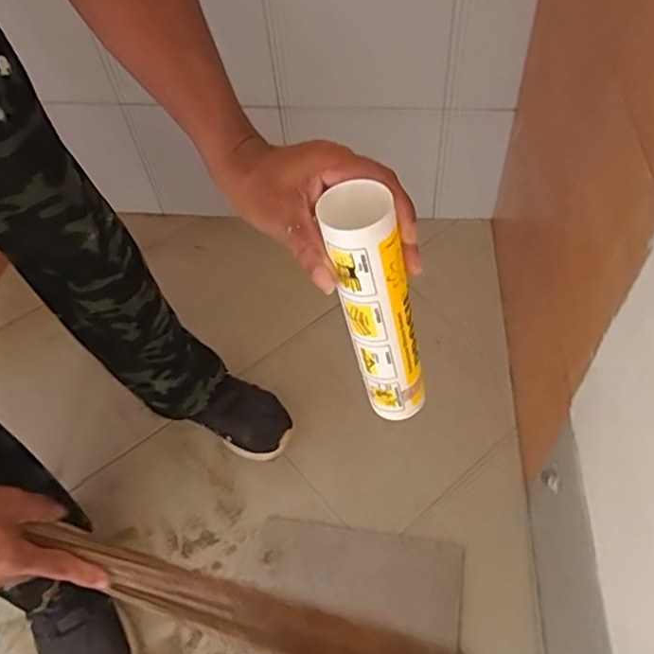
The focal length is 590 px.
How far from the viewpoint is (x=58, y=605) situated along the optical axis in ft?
2.735

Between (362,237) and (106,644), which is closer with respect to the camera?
(362,237)

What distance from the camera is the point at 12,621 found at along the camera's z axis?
93.5cm

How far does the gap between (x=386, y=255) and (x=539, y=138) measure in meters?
0.690

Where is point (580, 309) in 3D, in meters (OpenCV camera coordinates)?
(0.310, -0.021, 0.702)

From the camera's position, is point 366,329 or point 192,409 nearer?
point 366,329

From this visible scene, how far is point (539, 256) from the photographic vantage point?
3.152 ft

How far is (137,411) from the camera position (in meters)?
1.134

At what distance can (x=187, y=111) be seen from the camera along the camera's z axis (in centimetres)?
43.6

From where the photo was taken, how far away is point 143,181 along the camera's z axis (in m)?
1.397

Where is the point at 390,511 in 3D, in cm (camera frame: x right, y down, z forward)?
(10.6, 30.6, 96.8)

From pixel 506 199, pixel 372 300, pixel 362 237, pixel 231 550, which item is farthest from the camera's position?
pixel 506 199

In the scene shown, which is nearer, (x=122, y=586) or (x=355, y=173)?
(x=355, y=173)

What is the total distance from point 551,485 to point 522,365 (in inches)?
12.92

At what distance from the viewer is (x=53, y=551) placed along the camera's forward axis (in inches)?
21.78

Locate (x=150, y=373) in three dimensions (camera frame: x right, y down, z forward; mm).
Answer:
(-285, 75, 967)

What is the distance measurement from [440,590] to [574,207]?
23.08 inches

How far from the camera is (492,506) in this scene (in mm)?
954

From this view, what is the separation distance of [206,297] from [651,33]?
103.9cm

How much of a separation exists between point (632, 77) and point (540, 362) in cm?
55.6

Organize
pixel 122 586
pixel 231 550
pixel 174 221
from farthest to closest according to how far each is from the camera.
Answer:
pixel 174 221 → pixel 231 550 → pixel 122 586

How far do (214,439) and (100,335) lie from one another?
289 mm

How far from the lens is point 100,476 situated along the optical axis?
1056 millimetres
